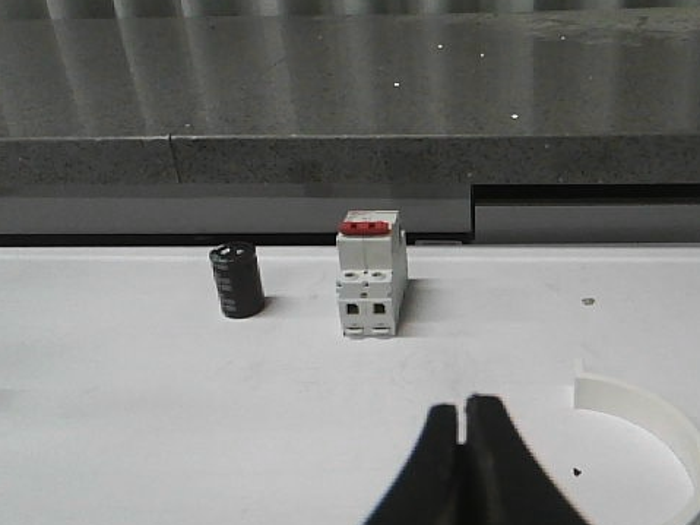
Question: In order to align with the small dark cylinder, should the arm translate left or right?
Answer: Left.

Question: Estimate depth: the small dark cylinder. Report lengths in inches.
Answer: About 19.0 in.

